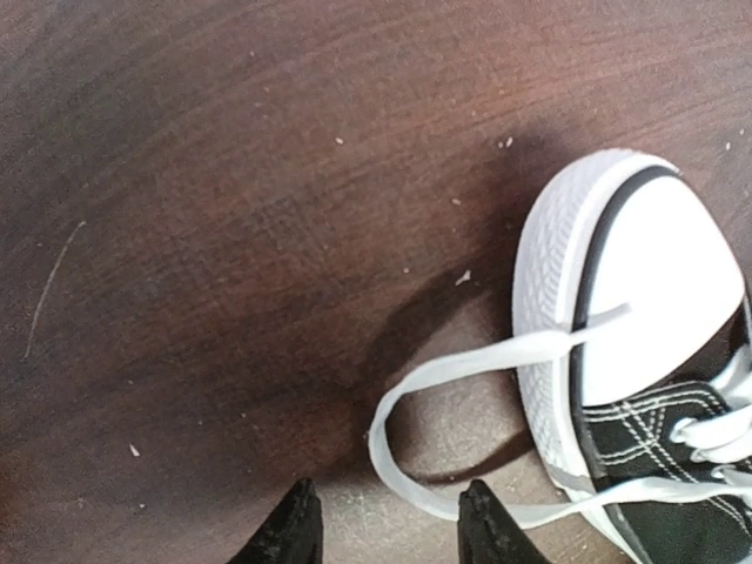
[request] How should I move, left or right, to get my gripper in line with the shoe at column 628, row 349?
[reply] Pretty sure it's right.
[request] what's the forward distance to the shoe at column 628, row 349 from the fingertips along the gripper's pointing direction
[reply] I'd say 0.4 in.
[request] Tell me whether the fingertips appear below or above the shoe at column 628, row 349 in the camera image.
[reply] In the camera image, the fingertips are below the shoe at column 628, row 349.
